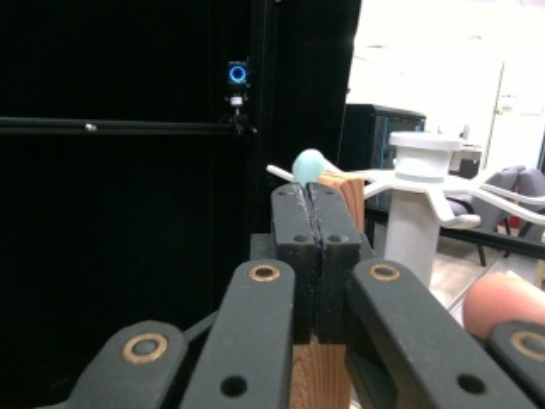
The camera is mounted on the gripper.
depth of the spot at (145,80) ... 110 cm
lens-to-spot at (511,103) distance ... 368 cm
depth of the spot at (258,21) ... 129 cm
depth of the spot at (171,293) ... 130 cm
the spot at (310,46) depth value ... 126 cm
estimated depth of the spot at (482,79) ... 381 cm
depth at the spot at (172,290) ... 130 cm
